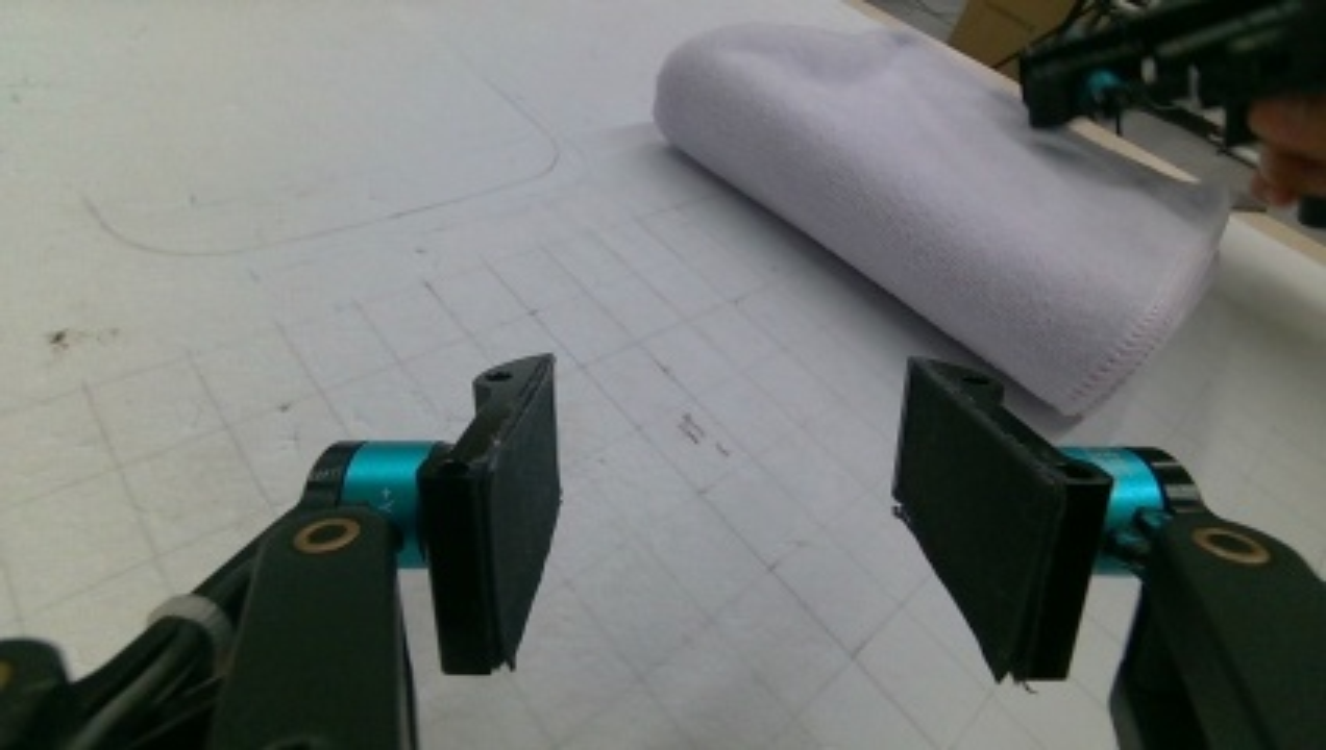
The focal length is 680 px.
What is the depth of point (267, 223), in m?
0.19
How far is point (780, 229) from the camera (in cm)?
25.2
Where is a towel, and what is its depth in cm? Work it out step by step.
Pixel: (939, 201)
Edge pixels: (668, 59), (1185, 320)
Apparent size = √((1185 − 668)² + (320 − 59)²) = 579 px
Real size ≈ 18.8 cm
Distance from the camera = focal length × real size ÷ apparent size = 680 × 18.8 ÷ 579 = 22.1 cm
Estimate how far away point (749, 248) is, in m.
0.24
